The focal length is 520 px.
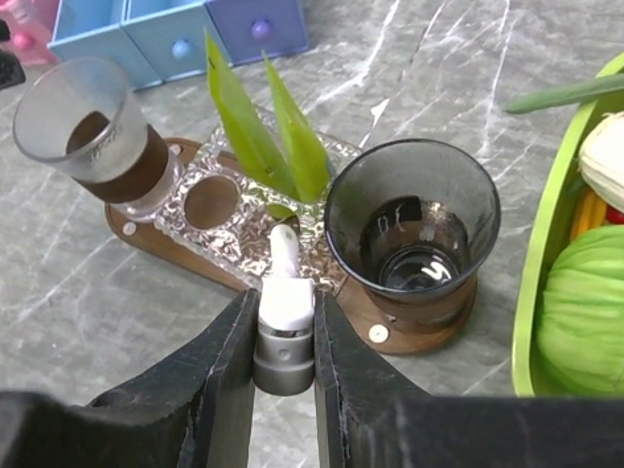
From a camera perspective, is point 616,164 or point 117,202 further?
point 117,202

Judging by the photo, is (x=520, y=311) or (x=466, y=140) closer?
(x=520, y=311)

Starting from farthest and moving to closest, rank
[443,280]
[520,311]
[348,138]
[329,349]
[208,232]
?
[348,138], [443,280], [208,232], [520,311], [329,349]

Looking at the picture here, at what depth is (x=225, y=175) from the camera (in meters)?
0.318

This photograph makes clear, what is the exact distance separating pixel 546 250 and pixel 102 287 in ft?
1.113

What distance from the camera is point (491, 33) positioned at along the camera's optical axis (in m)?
0.447

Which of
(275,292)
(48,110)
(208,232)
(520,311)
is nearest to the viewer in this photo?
(275,292)

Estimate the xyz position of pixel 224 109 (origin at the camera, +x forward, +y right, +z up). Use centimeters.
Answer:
(27.0, -4.6, 6.5)

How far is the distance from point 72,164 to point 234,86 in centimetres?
12.2

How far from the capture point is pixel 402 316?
294mm

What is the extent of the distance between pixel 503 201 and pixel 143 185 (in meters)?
0.262

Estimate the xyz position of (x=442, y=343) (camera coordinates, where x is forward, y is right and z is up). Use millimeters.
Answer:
(330, 82, -69)

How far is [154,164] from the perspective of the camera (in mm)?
369

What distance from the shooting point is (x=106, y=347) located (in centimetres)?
40.8

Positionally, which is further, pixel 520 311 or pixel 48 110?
pixel 48 110

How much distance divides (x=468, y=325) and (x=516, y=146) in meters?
0.146

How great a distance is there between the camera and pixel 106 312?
1.381ft

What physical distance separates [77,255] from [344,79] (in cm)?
28.2

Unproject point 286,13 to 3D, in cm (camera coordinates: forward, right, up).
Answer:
(44.7, -2.2, 18.9)

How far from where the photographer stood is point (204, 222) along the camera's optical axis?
1.014 ft

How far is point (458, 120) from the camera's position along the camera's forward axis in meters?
0.420

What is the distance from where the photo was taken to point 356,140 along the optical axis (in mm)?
433

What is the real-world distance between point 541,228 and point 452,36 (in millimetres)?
238
